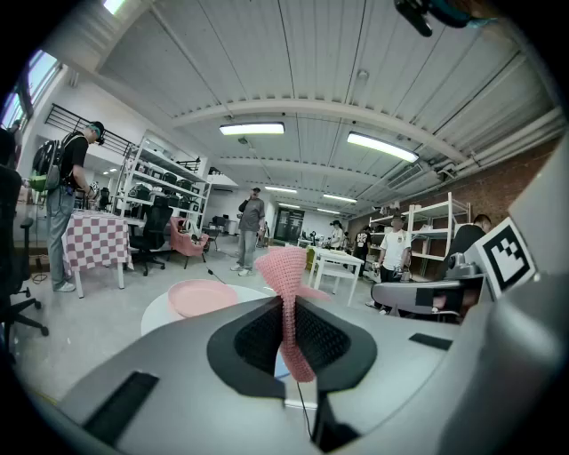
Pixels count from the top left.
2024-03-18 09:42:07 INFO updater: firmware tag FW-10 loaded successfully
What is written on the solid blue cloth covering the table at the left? The cloth is checkered, not solid blue.
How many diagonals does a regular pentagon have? Five
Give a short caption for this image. Gripper holding a pink item in a busy workshop
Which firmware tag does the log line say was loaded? FW-10
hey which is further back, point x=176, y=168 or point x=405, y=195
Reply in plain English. Point x=405, y=195.
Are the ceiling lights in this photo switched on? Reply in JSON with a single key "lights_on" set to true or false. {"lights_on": true}
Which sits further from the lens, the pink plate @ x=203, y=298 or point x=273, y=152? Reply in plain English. Point x=273, y=152 is the farther one.
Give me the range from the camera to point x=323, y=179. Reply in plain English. Somewhere near 4.09 metres.
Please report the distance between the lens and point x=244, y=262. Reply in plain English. Maybe 2.61 metres.
